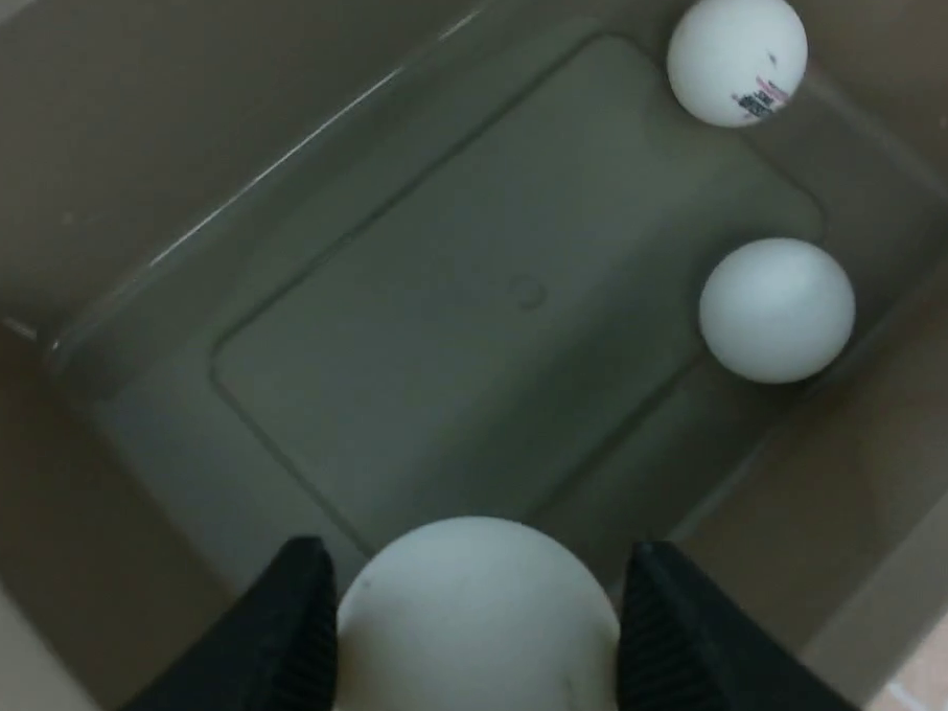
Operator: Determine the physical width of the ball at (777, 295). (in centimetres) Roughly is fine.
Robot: around 4cm
